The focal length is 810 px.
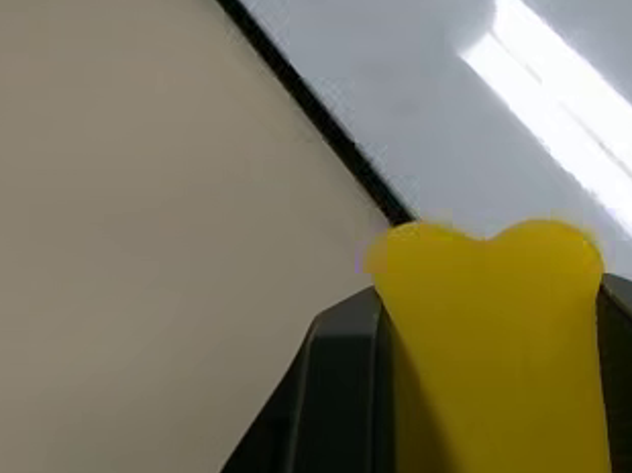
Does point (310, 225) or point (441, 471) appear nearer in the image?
point (441, 471)

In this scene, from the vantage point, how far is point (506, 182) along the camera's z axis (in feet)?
0.57

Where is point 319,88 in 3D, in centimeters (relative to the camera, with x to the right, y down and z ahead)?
(0.1, -3.6, 19.8)

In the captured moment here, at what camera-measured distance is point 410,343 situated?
0.293 ft

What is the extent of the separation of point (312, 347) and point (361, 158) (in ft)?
0.37

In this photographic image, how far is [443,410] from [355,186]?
0.10 metres

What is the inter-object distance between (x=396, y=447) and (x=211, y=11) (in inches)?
6.14

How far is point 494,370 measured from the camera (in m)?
0.09

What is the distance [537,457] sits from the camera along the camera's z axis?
83 millimetres

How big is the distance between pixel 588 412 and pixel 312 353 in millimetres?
31

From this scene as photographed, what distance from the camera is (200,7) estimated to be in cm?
21.5

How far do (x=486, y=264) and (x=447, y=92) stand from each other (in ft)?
0.33

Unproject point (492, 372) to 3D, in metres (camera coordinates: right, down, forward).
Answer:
(0.019, 0.015, 0.087)

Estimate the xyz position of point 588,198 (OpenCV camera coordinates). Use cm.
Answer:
(5.8, -0.8, 16.5)

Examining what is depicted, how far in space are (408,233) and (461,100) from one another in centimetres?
9.7

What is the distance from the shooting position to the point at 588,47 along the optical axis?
0.567 feet

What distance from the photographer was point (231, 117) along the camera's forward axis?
20.0 cm

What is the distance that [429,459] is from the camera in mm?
86

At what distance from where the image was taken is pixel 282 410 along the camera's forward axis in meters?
0.08

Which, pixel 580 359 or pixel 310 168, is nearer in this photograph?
pixel 580 359
